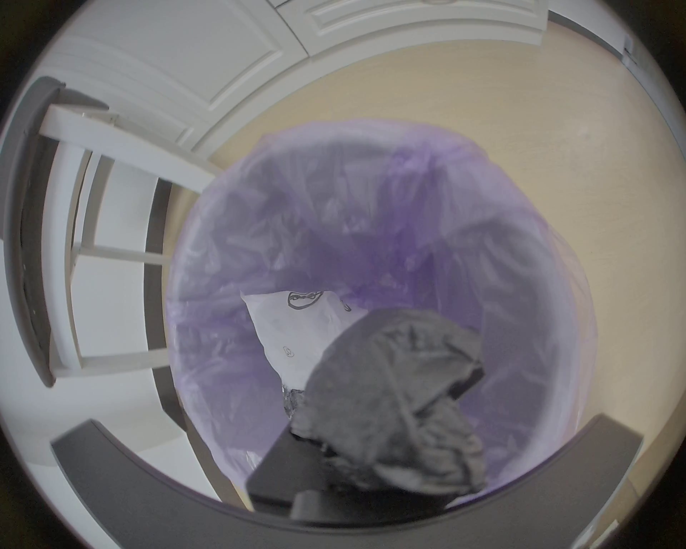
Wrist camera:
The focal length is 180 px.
Question: Could you estimate how far pixel (233,184) is from the camera (cm)? No need to be exact. Answer in JSON.
Answer: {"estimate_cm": 9}

Question: Estimate the camera's range to pixel (247,135). Measure in cm. No need to be exact. Answer in JSON.
Answer: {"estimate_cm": 49}

Question: Pixel (208,232) is less than 20 centimeters from camera, true? Answer in JSON.
Answer: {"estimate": true}

Question: Which of pixel (338,105) and pixel (308,335) is at the greater distance from the camera? Answer in JSON.
Answer: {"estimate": "pixel (338,105)"}

